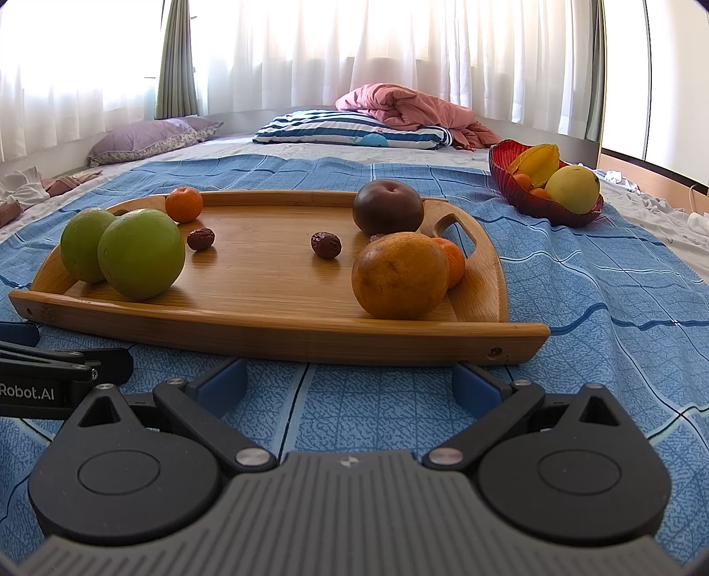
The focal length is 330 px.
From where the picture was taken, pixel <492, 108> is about 1388 mm away.
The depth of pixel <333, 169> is 574 mm.
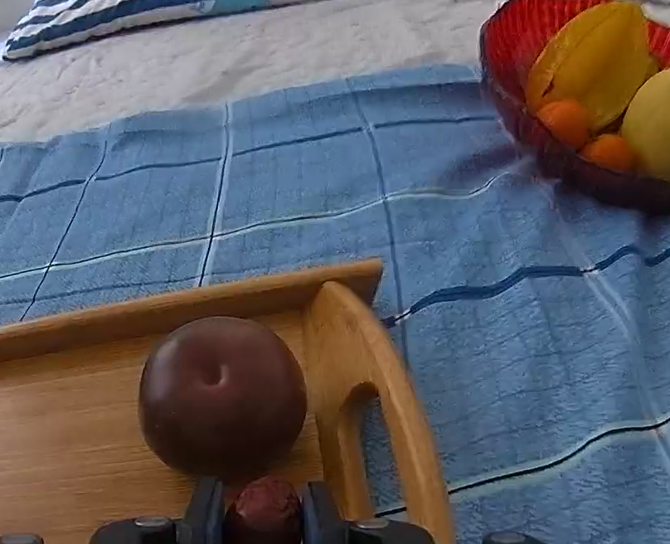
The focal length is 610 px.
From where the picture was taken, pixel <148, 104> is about 614 mm away.
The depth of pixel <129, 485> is 225 mm.
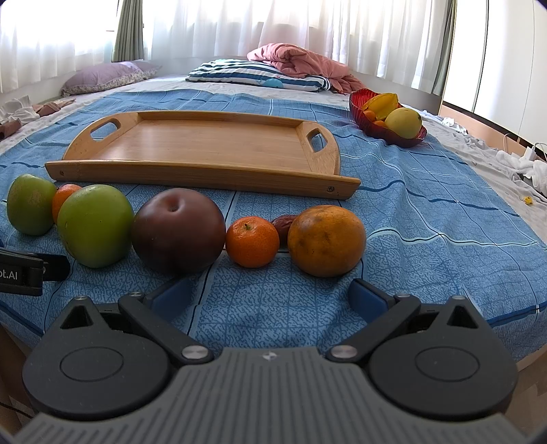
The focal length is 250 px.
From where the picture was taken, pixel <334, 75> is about 1260 mm away.
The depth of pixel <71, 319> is 62 mm.
